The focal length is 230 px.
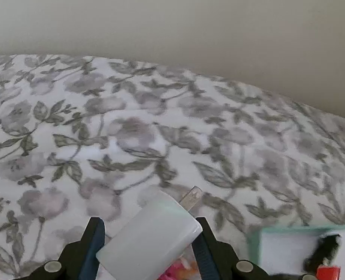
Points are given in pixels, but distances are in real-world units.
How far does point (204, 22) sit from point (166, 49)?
101 millimetres

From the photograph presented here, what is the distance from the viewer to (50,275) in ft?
0.196

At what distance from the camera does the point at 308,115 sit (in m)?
0.439

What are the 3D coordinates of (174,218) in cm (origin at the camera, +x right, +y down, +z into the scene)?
(0.1, 3.3, 9.2)

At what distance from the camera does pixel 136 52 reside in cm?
47.1

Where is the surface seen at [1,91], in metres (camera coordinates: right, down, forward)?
(-0.336, -0.110, 0.362)

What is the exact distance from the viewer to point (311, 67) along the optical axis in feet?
1.453

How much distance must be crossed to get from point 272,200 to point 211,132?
139 mm

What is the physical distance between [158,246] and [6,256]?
233 mm

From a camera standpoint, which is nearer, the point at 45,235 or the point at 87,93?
the point at 45,235

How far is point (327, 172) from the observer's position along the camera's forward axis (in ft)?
1.139

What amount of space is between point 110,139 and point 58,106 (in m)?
0.128

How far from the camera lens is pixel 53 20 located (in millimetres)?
417

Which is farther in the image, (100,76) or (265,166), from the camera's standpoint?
(100,76)

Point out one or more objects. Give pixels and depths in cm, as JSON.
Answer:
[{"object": "white plug charger", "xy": [148, 250], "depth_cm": 8.4}, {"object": "flowered bedspread", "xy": [34, 150], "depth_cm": 29.1}]

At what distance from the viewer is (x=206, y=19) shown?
41.0 centimetres

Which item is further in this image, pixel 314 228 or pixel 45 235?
pixel 314 228

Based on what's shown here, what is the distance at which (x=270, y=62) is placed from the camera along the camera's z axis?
17.94 inches
